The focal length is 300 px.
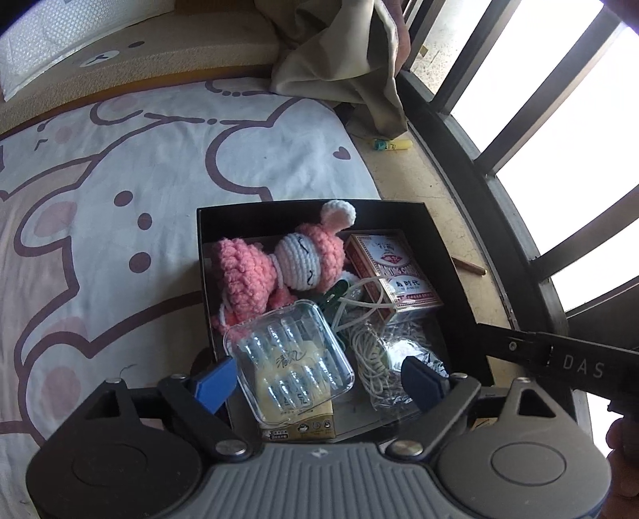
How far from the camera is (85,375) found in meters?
0.18

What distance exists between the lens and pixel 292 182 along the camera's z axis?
29.8 centimetres

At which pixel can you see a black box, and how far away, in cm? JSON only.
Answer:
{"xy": [439, 248], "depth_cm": 24.5}

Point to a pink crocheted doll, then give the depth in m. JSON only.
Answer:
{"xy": [279, 263], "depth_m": 0.218}

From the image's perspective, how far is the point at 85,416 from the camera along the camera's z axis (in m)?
0.06

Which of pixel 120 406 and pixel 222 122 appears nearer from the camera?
pixel 120 406

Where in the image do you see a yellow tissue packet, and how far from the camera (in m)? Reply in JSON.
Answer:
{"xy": [303, 425], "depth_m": 0.189}

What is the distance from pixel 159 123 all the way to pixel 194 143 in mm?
70

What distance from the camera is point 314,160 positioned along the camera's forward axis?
32.0 centimetres

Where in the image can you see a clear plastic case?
(289, 361)

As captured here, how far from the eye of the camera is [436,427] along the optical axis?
0.07m

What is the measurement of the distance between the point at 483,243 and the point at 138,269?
38.2cm

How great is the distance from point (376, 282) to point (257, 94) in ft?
1.08

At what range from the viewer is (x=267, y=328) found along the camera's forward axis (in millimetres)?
198

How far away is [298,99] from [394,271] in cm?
30.2

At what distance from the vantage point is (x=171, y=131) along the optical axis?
291mm

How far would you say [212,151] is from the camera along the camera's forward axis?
292mm

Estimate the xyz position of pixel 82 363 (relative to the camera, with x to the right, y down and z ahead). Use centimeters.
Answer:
(-19.1, 5.9, 18.1)

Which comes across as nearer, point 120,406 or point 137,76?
point 120,406

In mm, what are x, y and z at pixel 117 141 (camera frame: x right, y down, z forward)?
(-244, -181, 267)

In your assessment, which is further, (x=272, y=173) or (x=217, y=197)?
(x=272, y=173)
